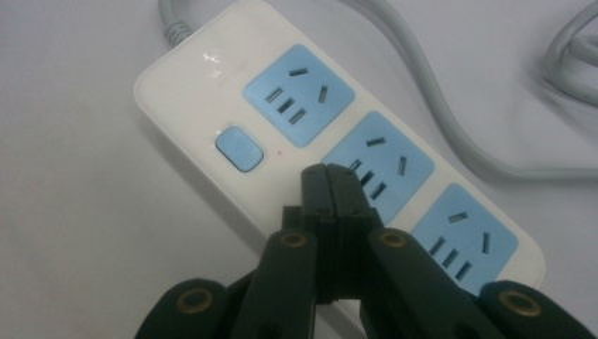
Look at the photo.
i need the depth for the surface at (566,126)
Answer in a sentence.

I'd say 0.164 m.

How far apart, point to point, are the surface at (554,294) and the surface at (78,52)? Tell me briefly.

Straight line: 0.254 m.

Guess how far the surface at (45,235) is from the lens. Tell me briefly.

Looks like 0.127 m.

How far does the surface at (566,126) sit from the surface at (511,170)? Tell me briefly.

About 0.051 m, straight-line.

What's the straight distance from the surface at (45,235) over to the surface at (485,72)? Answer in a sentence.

I get 0.228 m.

